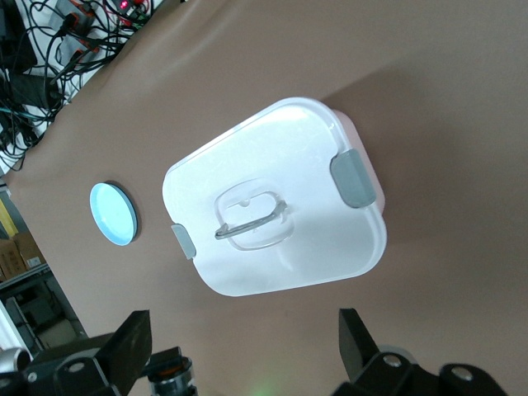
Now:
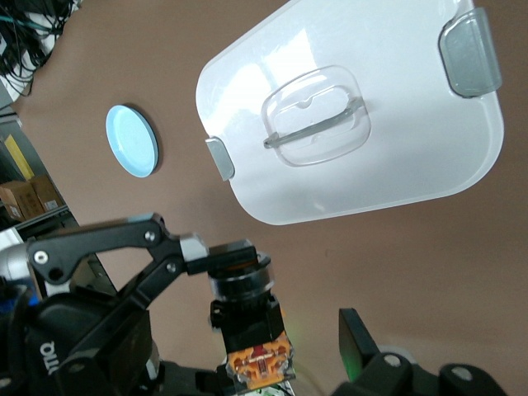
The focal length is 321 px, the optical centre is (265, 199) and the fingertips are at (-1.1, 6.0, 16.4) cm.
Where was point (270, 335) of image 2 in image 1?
out of view
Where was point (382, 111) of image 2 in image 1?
[300, 213]
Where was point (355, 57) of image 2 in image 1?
[276, 173]
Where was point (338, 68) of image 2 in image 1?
[266, 179]
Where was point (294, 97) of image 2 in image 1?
[237, 197]
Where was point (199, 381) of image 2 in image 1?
out of view
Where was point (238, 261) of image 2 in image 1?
[169, 367]
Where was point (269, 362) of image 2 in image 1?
out of view
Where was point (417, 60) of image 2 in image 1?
[318, 180]
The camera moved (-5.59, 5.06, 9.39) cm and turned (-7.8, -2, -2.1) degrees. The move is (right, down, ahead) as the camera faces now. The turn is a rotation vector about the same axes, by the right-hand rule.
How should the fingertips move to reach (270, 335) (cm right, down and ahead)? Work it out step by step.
Same point in image 1: out of view, so can't triangulate
Estimated depth ≈ 15.6 cm
Right of the camera = (x − centre x) × depth / focal length = (270 − 265) × 15.6 / 321 = 0.2 cm
Down from the camera = (y − centre y) × depth / focal length = (335 − 199) × 15.6 / 321 = 6.6 cm
Offset = (right, down, depth) − fingertips = (0.2, 6.6, 15.6) − (-1.1, 6.0, 16.4) = (1.3, 0.6, -0.8) cm
Would the fingertips close on that exact spot? yes
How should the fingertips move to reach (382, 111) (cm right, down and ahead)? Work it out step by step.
Same point in image 1: (300, 213)
Lens distortion: small
Corrected for the turn = (300, 213) rotated by (7.8, 2, 2.1) degrees = (312, 171)
Disparity in x = 312 − 382 = -70 px
Pixels from centre = 312 − 265 = 47 px
Depth = (focal length × move right − pixels from centre × move ahead) / disparity = (321 × (-5.59) − 47 × 9.39) / (-70) = (-1794.39 − 441.33) / (-70) = -2235.72 / (-70) = 31.9 cm
Right of the camera = (x − centre x) × depth / focal length = (382 − 265) × 31.9 / 321 = 11.6 cm
Down from the camera = (y − centre y) × depth / focal length = (111 − 199) × 31.9 / 321 = -8.7 cm
Offset = (right, down, depth) − fingertips = (11.6, -8.7, 31.9) − (-1.1, 6.0, 16.4) = (12.7, -14.7, 15.5) cm
Would the fingertips close on that exact spot? no
